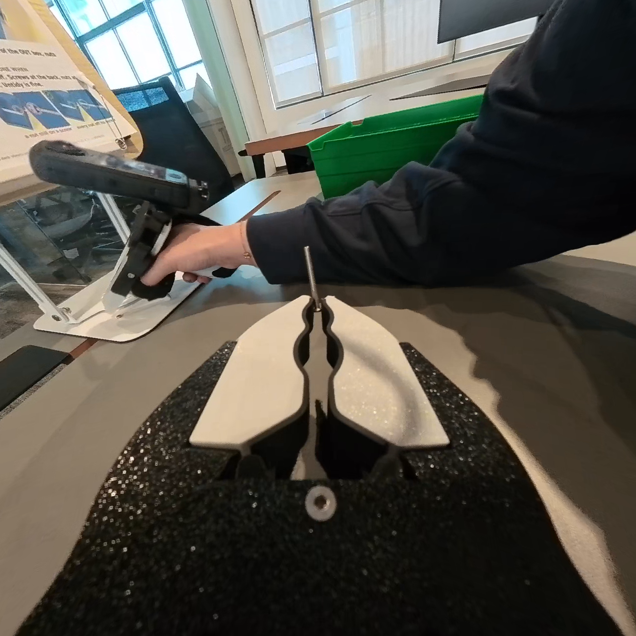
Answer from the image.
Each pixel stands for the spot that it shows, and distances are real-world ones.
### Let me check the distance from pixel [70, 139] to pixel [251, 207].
13.1 inches

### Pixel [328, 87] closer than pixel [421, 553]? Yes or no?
no

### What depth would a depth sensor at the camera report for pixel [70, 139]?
11.9 inches

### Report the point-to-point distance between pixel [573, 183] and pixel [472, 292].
4.0 inches

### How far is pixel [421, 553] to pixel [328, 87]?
178.0 inches

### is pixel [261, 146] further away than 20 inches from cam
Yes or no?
yes

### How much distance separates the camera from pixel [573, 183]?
6.5 inches

